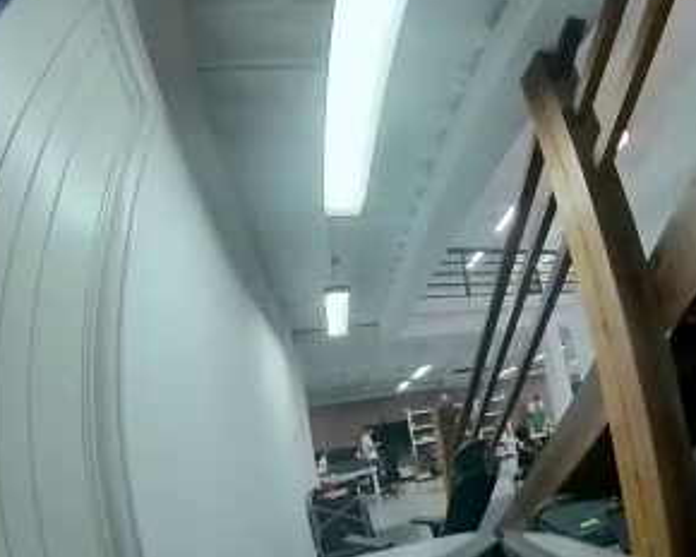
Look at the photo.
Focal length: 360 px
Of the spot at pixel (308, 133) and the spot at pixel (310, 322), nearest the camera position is the spot at pixel (308, 133).
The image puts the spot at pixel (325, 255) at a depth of 9.3 feet.
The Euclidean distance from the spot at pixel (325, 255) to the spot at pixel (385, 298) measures 3.5 feet.
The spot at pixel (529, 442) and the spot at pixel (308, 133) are 12.2 feet apart.
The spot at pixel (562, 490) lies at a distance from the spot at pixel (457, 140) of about 5.4 feet.
